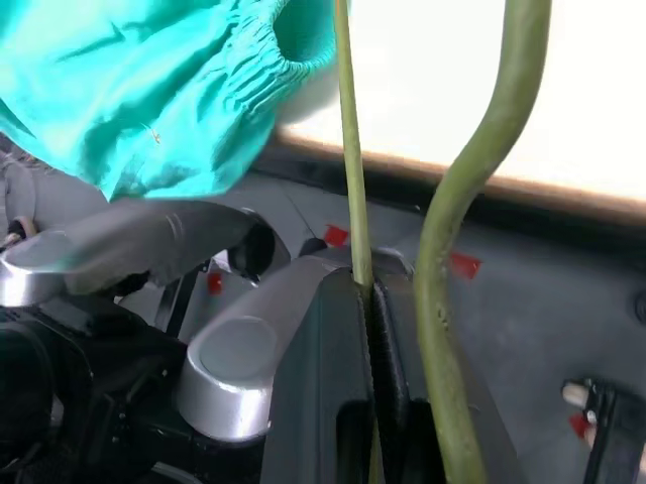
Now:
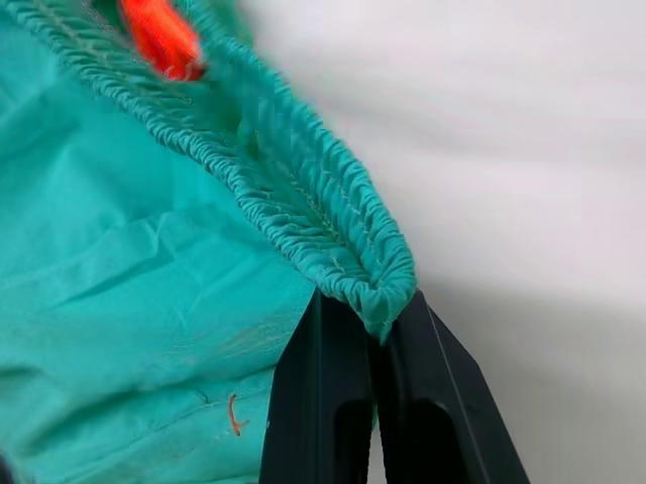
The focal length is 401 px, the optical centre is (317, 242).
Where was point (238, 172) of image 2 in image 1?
out of view
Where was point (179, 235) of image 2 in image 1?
out of view
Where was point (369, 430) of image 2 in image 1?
on the gripper
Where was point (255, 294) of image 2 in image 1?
out of view
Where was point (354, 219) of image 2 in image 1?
out of view
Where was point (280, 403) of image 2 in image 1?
on the gripper
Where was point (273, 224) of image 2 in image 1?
out of view
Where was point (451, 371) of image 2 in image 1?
on the gripper
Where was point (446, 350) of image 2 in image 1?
on the gripper
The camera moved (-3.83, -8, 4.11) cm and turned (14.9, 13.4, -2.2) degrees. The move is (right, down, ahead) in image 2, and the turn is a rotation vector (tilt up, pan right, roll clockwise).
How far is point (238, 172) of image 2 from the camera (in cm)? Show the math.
Match in image 1: out of view, so can't triangulate
Depth by eye: about 9.2 cm
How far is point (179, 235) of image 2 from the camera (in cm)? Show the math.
Match in image 1: out of view, so can't triangulate
Depth by eye: about 12.4 cm
